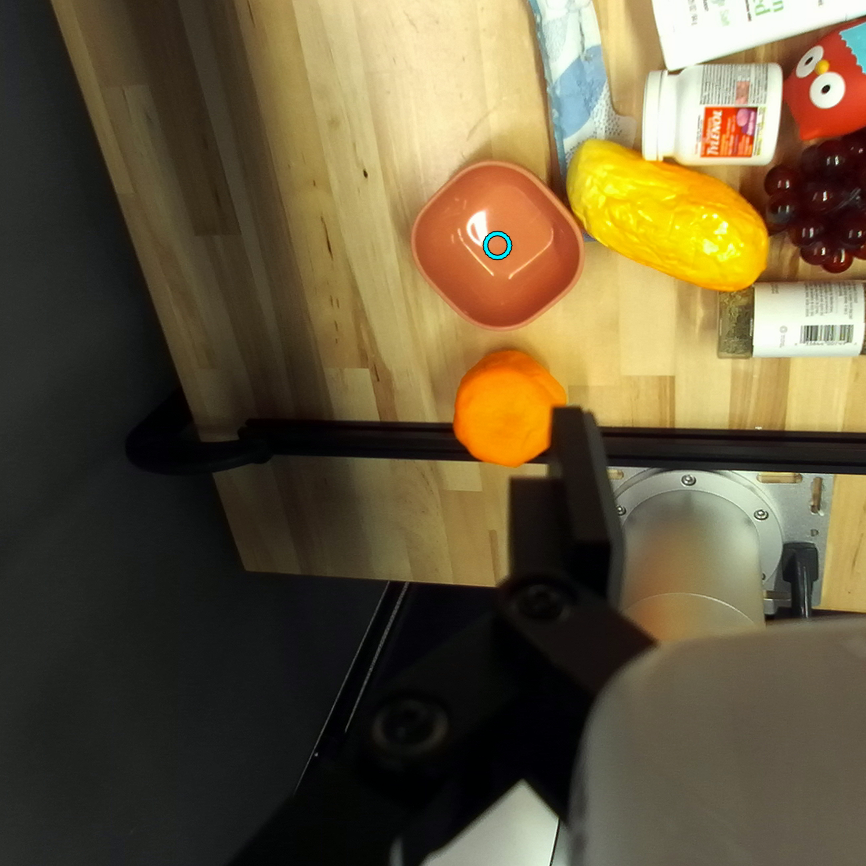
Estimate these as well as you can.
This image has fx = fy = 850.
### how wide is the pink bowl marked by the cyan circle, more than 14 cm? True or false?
false

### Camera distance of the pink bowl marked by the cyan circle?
52.0 cm

